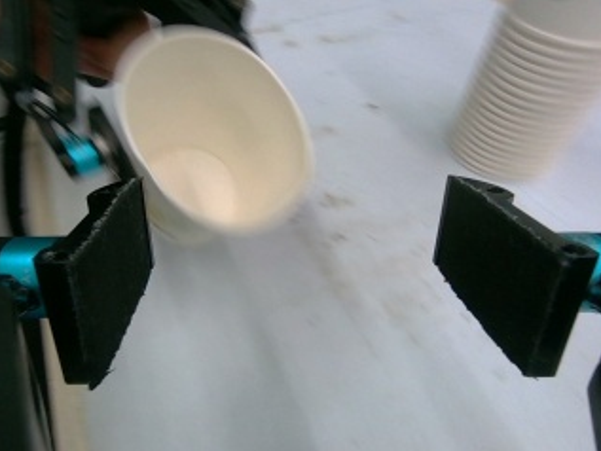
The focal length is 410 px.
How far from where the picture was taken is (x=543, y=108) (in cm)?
25.7

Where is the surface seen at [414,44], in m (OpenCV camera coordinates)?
(0.112, -0.181, 0.422)

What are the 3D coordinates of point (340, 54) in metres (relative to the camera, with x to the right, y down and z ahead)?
(0.038, -0.166, 0.403)

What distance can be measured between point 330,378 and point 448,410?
55mm

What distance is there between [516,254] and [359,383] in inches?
5.45

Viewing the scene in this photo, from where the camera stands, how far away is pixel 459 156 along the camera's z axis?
0.309 metres

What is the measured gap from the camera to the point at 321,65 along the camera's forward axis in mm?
388

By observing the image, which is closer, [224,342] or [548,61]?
[224,342]

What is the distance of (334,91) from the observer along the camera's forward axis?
14.25 inches

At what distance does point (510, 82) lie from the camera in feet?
0.839

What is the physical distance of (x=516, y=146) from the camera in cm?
27.9

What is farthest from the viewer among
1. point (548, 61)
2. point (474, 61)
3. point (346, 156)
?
point (474, 61)

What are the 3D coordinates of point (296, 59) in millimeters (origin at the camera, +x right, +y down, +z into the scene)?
(-4, -158, 393)

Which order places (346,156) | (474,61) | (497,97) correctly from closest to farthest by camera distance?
(497,97), (346,156), (474,61)

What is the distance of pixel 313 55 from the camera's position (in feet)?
1.310

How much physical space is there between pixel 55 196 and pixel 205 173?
15.2 cm

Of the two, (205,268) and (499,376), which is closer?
(499,376)

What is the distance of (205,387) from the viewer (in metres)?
0.196

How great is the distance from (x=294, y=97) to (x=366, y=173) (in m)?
0.105

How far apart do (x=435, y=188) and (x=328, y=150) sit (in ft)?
0.261

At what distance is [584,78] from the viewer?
0.242 meters

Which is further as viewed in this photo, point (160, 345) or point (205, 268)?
point (205, 268)

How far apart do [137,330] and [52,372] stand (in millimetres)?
45
